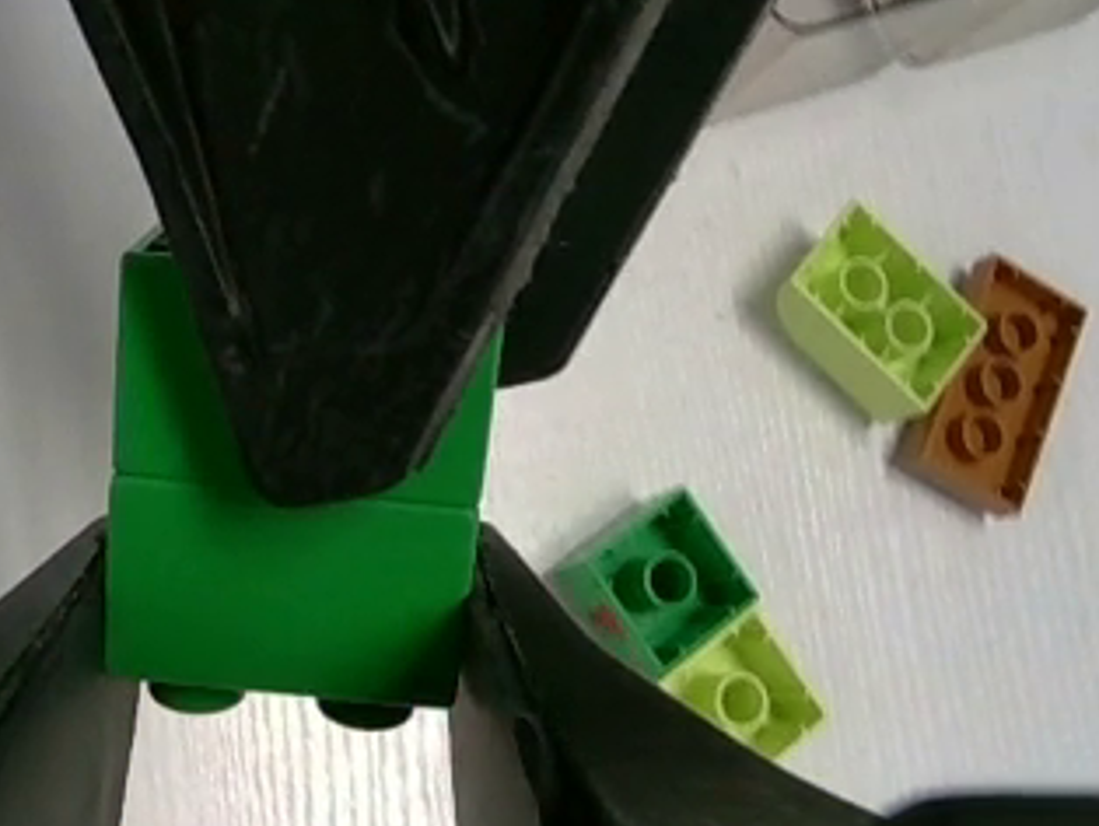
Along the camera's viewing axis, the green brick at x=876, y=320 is 35 cm out.
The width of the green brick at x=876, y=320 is 5 cm.
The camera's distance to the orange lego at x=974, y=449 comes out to 35 cm.
